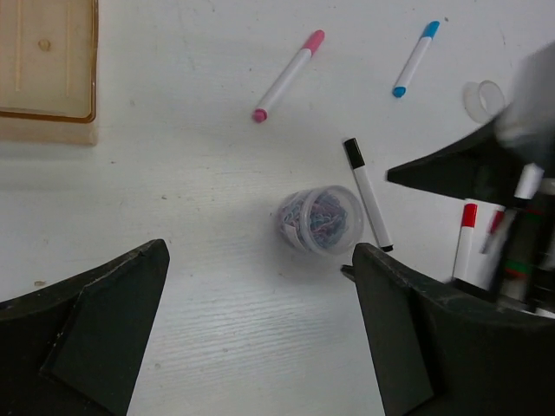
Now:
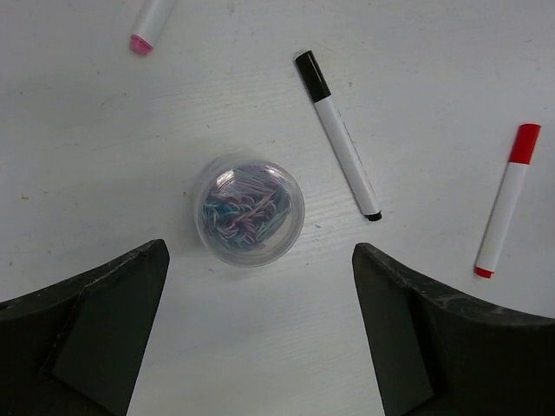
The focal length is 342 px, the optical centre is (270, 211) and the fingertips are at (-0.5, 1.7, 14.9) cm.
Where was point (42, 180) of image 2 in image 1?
[179, 188]
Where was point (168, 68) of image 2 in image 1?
[272, 132]
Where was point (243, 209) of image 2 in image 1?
[326, 220]
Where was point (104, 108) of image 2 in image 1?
[230, 149]
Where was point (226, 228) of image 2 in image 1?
[313, 231]
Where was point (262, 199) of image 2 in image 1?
[335, 216]
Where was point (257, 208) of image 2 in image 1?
[333, 220]
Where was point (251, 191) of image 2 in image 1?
[330, 210]
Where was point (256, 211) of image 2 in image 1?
[332, 222]
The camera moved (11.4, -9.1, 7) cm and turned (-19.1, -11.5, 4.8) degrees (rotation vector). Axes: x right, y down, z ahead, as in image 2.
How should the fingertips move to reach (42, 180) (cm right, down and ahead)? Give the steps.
Match in image 1: (179, 188)
Lens distortion: small
With the camera's turn undone = (179, 188) rotated by (19.1, 11.5, -4.8) degrees = (239, 74)
Disparity in x = 239 − 42 = 197 px
Pixels from centre = 239 − 270 = -31 px
Depth = (focal length × move right − pixels from centre × move ahead) ÷ disparity = (342 × 11.4 − (-31) × 7) ÷ 197 = (3898.8 − (-217)) ÷ 197 = 4115.8 ÷ 197 = 20.9 cm
Right of the camera ≈ -14.1 cm
Down from the camera ≈ -1.9 cm
From the fingertips = (right, down, depth) − fingertips = (-14.1, -1.9, 20.9) − (-0.5, 1.7, 14.9) = (-13.6, -3.6, 6.0) cm
Between the fingers? no
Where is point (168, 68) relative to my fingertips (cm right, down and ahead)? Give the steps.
Match in image 1: (272, 132)
Lens distortion: small
With the camera's turn undone = (272, 132) rotated by (19.1, 11.5, -4.8) degrees = (335, -10)
Disparity in x = 335 − 168 = 167 px
Pixels from centre = 335 − 270 = 65 px
Depth = (focal length × move right − pixels from centre × move ahead) ÷ disparity = (342 × 11.4 − 65 × 7) ÷ 167 = (3898.8 − 455) ÷ 167 = 3443.8 ÷ 167 = 20.6 cm
Right of the camera = (x − centre x) × depth ÷ focal length = (168 − 270) × 20.6 ÷ 342 = -6.1 cm
Down from the camera = (y − centre y) × depth ÷ focal length = (68 − 211) × 20.6 ÷ 342 = -8.6 cm
From the fingertips = (right, down, depth) − fingertips = (-6.1, -8.6, 20.6) − (-0.5, 1.7, 14.9) = (-5.6, -10.3, 5.7) cm
Between the fingers? no
